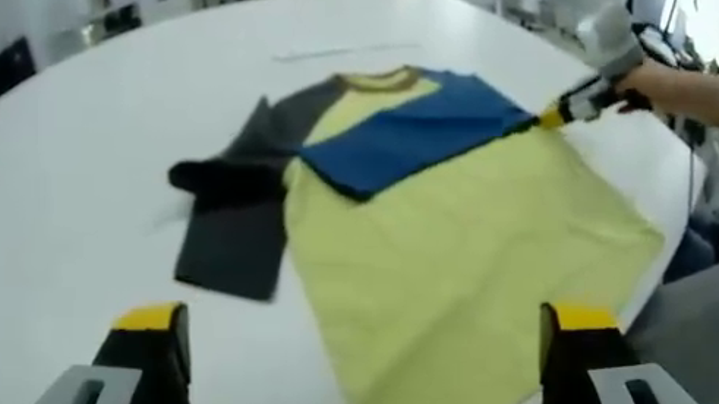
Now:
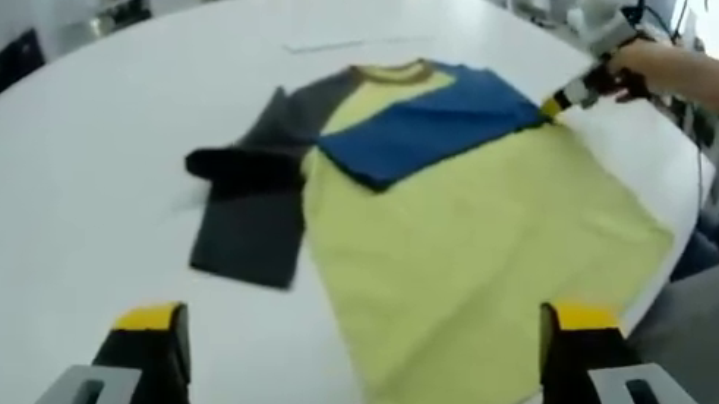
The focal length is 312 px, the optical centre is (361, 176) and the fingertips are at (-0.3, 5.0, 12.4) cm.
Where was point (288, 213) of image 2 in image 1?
[270, 225]
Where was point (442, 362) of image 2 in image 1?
[428, 371]
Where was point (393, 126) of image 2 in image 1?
[377, 135]
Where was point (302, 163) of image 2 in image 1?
[284, 174]
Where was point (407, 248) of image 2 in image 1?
[390, 258]
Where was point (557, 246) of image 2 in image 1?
[545, 251]
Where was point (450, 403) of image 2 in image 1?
out of view
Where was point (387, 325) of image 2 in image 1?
[370, 336]
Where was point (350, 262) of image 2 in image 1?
[333, 273]
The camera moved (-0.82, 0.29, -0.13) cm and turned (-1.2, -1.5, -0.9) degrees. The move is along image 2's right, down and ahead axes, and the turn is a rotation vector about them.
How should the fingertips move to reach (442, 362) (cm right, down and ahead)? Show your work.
Match in image 1: (428, 371)
Lens distortion: too large to triangulate
Estimated depth ~ 16.9 cm
Right of the camera ~ 5.2 cm
Down from the camera ~ 11.9 cm
From the fingertips = (right, down, depth) - fingertips = (5.2, 11.9, 16.9) - (-0.3, 5.0, 12.4) = (5.5, 6.9, 4.5) cm
Between the fingers? no
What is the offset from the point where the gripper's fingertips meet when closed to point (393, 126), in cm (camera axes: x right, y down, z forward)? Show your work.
Match in image 1: (377, 135)
Lens distortion: small
Without the rotation = (377, 135) rotated by (1.2, 1.5, 0.9) degrees = (386, 129)
Disparity in x = 386 - 393 = -7 px, too small to triangulate
Estimated depth ~ 33.6 cm
Right of the camera = (x - centre x) * depth / focal length = (393 - 361) * 33.6 / 312 = 3.4 cm
Down from the camera = (y - centre y) * depth / focal length = (126 - 176) * 33.6 / 312 = -5.4 cm
From the fingertips = (right, down, depth) - fingertips = (3.4, -5.4, 33.6) - (-0.3, 5.0, 12.4) = (3.7, -10.4, 21.2) cm
Between the fingers? no
